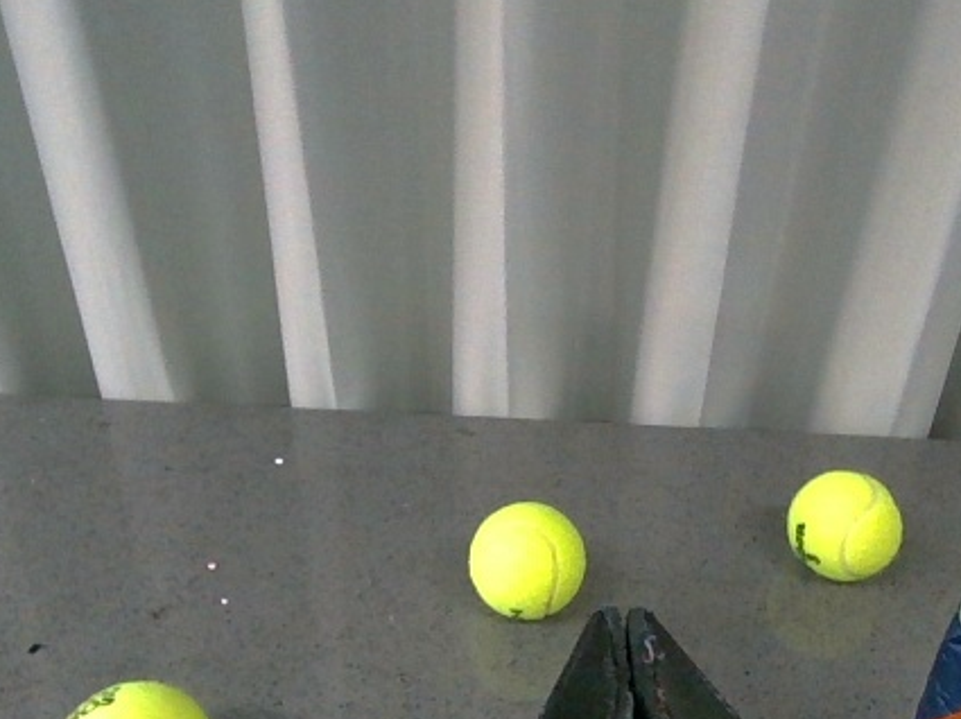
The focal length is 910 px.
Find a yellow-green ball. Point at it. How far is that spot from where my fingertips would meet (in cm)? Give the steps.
Where the fingertips would meet: pixel (604, 647), depth ~ 10.2 cm
Yellow-green ball: pixel (846, 523), depth ~ 54.3 cm
Ahead = object depth - fingertip depth = 54.3 - 10.2 = 44.1 cm
Right of the fingertips ~ 18.4 cm
Down from the fingertips ~ 1.9 cm
Distance = sqrt(ahead**2 + right**2 + down**2) = sqrt(44.1**2 + 18.4**2 + 1.9**2) = 47.8 cm
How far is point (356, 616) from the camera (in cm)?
52.3
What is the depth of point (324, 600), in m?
0.533
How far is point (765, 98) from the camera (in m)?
0.601
